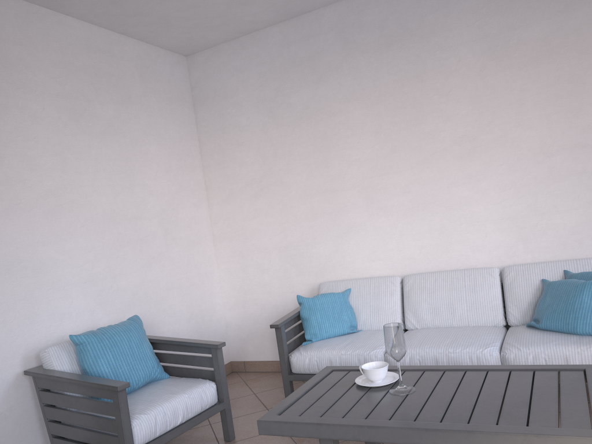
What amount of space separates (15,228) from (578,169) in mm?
3501

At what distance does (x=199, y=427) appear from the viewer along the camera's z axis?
11.2ft

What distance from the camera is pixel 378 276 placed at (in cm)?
397

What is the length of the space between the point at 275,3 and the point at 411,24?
102cm

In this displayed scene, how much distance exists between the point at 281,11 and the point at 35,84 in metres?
1.87

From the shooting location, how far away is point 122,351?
2.98 metres

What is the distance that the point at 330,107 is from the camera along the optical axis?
4062 mm

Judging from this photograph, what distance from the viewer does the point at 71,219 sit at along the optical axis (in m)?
3.35

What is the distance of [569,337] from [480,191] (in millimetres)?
1183

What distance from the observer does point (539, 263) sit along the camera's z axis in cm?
328

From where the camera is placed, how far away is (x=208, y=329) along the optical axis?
443cm

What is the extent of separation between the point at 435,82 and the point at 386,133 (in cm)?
49

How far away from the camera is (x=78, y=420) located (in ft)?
8.75

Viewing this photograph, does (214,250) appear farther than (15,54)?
Yes

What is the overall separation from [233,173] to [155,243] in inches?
37.7

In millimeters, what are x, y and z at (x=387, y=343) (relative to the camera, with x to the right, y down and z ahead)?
(387, 514, 2164)

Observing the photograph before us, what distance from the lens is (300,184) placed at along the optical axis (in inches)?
166

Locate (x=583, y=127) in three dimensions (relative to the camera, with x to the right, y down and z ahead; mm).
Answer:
(1841, -605, 3282)

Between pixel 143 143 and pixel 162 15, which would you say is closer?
pixel 162 15

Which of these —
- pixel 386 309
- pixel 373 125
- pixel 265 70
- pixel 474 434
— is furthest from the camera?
pixel 265 70

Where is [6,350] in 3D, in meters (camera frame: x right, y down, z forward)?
(-1.61, 0.71, 2.86)

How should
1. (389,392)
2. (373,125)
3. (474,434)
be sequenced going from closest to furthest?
(474,434) → (389,392) → (373,125)

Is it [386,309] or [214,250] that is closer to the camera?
[386,309]
